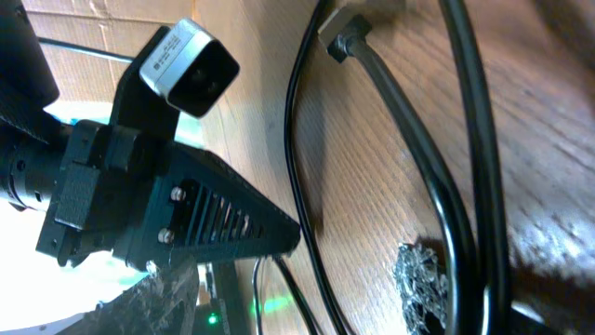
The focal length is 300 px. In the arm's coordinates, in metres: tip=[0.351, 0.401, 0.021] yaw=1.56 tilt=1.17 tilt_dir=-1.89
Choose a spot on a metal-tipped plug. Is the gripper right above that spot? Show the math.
Metal-tipped plug: pixel (346, 26)
Spot straight below the gripper: (380, 258)
Error right in the picture: about -0.004 m
Error up in the picture: about 0.079 m
Picture right, in the arm's axes = (cos(yaw), sin(yaw)) = (cos(1.56), sin(1.56)) = (0.011, 1.000)
Picture up, in the arm's axes = (-sin(yaw), cos(yaw)) = (-1.000, 0.011)
Move = error right * picture right + error up * picture up = -0.004 * (0.011, 1.000) + 0.079 * (-1.000, 0.011) = (-0.079, -0.003) m
Goal = tip + move = (0.351, 0.401) + (-0.079, -0.003) = (0.272, 0.398) m
Distance to move = sqrt((-0.079)^2 + (-0.003)^2) = 0.079 m
Lined up (within 0.02 m)? 0.079 >= 0.02, so no
